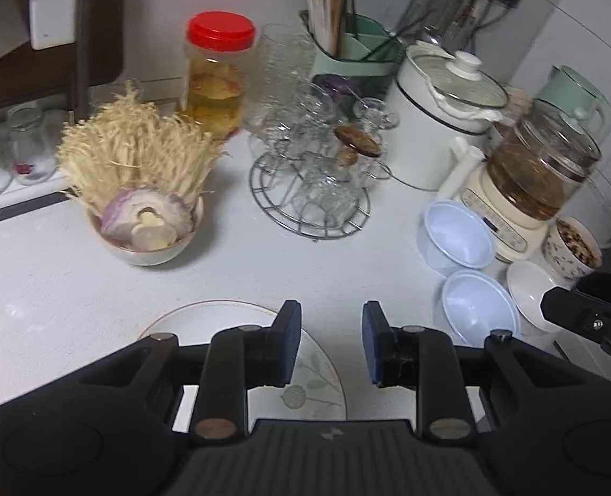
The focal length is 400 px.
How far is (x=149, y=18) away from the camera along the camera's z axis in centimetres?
44.2

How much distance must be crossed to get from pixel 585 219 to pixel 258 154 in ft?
2.532

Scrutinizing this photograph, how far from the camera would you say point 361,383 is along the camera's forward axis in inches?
15.70

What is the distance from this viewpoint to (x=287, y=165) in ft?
1.596

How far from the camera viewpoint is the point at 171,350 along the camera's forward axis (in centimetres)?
9.3

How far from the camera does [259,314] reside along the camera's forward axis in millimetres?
385

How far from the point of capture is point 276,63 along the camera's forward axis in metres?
0.511

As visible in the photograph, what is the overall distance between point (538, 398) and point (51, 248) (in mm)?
454

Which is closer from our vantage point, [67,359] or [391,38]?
[67,359]

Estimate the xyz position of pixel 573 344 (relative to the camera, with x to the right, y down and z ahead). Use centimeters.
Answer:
(42.9, 16.7, 53.0)

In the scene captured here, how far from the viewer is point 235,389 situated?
77 millimetres

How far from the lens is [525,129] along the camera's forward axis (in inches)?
20.92

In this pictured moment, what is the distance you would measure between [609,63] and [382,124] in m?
0.862

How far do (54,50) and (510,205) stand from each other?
0.681m

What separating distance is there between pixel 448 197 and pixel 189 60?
41.6cm

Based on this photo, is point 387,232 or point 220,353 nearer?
point 220,353

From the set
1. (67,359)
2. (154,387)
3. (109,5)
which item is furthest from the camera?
(109,5)

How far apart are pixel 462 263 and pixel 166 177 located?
369mm

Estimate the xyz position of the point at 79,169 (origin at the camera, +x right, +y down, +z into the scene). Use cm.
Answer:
(-21.8, -7.0, 33.3)

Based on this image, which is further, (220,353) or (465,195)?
(465,195)

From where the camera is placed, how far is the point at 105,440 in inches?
2.21

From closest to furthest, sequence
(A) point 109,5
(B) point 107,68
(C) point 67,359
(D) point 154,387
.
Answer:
(D) point 154,387, (C) point 67,359, (A) point 109,5, (B) point 107,68

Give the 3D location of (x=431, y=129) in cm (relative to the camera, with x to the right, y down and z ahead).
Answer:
(18.1, -17.1, 53.9)
